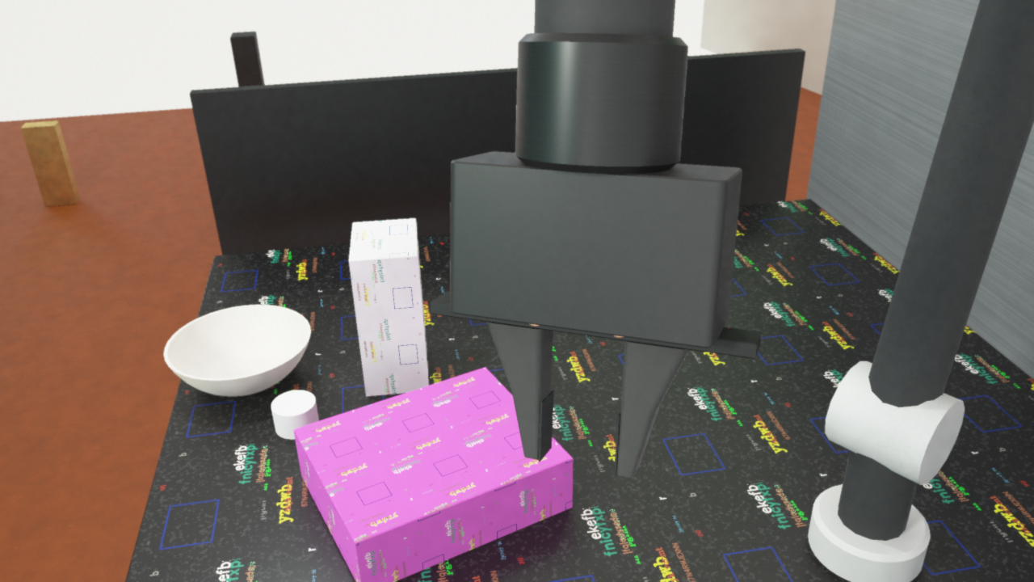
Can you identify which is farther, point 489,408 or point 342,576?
point 489,408

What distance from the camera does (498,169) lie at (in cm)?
32.9

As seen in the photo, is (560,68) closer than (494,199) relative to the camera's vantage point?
Yes

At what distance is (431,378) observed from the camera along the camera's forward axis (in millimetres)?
939

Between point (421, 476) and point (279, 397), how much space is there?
0.726ft

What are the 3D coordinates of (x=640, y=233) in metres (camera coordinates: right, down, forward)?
(0.045, -0.021, 0.315)

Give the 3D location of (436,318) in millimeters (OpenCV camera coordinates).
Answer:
(-97, 34, 1050)

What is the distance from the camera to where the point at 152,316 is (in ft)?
9.744

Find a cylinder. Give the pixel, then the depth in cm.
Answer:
[293, 412], 84.3 cm

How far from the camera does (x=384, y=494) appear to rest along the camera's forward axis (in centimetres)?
70.0

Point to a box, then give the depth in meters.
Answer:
[428, 476], 0.717 meters

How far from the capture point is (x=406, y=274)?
0.850 metres

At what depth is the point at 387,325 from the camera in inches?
34.43

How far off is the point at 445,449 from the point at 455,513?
7.0 cm

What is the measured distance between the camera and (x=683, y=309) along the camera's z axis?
315mm

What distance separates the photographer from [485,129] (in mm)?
1317

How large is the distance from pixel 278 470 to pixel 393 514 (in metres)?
0.183

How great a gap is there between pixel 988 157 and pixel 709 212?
344 mm

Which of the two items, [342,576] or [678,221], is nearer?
[678,221]
